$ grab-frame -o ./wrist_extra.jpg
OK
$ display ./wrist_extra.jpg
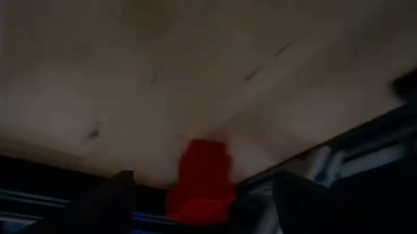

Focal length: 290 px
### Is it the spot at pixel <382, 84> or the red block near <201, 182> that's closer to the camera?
The spot at pixel <382, 84> is closer to the camera.

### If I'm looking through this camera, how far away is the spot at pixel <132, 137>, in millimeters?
Estimated at 145 millimetres.

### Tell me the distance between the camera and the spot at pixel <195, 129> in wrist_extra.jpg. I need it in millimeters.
I'd say 141 millimetres.

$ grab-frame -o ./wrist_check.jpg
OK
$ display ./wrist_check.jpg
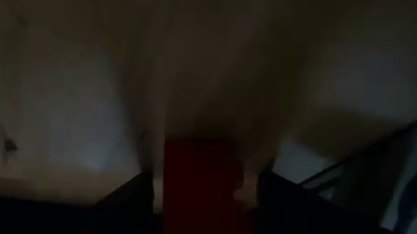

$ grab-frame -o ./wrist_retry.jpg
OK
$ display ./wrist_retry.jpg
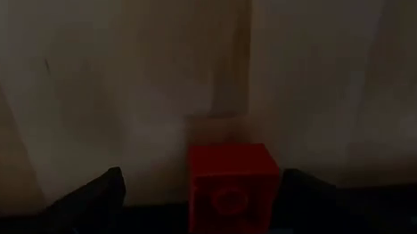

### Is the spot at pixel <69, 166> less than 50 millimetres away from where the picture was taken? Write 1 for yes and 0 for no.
0

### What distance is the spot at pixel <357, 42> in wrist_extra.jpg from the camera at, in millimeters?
It's 101 millimetres away.

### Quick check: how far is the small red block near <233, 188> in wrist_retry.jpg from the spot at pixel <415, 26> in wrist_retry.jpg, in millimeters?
About 89 millimetres.

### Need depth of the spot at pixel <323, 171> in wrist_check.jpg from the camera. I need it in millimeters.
Its depth is about 110 millimetres.

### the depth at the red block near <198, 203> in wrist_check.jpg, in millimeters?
The depth is 78 millimetres.

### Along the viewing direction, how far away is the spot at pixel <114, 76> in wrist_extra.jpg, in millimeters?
Roughly 108 millimetres.

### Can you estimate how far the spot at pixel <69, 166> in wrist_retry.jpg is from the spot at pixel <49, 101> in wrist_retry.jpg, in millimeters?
I get 31 millimetres.

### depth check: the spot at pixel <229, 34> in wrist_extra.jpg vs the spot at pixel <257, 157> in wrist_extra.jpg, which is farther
That would be the spot at pixel <257, 157> in wrist_extra.jpg.

